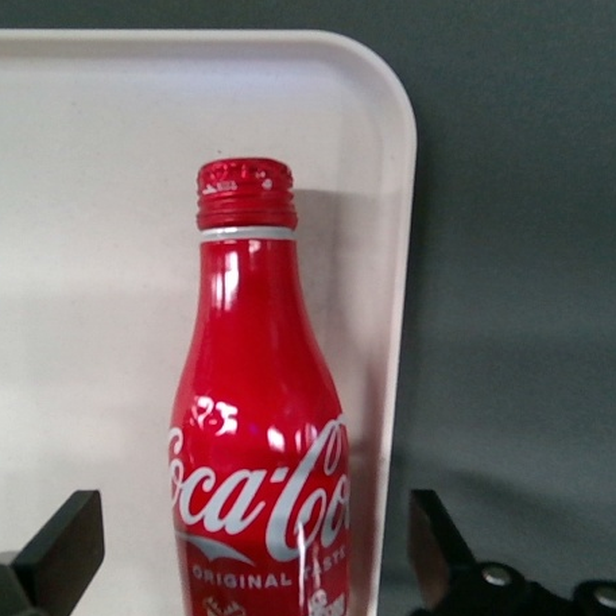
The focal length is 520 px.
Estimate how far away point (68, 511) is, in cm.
12.6
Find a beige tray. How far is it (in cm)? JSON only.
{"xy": [20, 267], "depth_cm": 19.6}
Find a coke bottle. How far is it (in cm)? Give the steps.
Location: (264, 442)
Edges: (175, 401), (339, 401)
Size in the image = 339 - 175 = 164 px
Physical size ≈ 4.6 cm
Distance = focal length * physical size / size in the image = 520 * 4.6 / 164 = 14.6 cm
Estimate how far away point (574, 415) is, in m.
0.175
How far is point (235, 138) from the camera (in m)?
0.183
